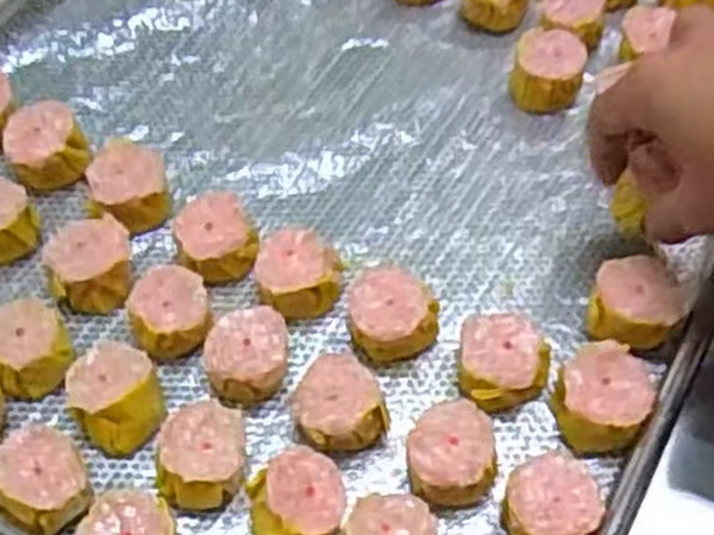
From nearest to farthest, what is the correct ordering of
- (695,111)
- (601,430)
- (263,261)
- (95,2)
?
(695,111) < (601,430) < (263,261) < (95,2)

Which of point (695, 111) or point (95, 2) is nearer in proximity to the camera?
point (695, 111)

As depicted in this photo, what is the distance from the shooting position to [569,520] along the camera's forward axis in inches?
14.88

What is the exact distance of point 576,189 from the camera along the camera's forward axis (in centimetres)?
50.6

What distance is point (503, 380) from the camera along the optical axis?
41.7 centimetres

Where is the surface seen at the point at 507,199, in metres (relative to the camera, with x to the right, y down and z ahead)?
(0.076, -0.035, 0.503)

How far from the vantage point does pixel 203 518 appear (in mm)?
407

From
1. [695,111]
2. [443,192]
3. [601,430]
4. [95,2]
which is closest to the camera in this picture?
[695,111]

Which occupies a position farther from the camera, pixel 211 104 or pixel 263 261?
pixel 211 104

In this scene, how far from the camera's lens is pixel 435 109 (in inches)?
21.10

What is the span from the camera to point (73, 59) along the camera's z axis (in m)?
0.545

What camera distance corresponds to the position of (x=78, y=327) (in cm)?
46.2

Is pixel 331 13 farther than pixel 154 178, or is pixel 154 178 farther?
pixel 331 13

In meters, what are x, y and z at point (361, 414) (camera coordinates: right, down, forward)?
(0.002, 0.060, 0.403)

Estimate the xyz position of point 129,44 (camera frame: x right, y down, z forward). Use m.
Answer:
(-0.130, -0.128, 0.558)

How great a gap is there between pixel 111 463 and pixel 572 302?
22.2 centimetres

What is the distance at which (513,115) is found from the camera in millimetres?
537

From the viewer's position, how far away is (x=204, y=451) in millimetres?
399

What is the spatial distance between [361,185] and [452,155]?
52 mm

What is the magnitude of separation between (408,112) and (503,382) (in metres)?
0.180

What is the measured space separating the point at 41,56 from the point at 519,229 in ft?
0.916

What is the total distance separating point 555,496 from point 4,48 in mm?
376

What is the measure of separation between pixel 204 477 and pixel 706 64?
0.815 feet
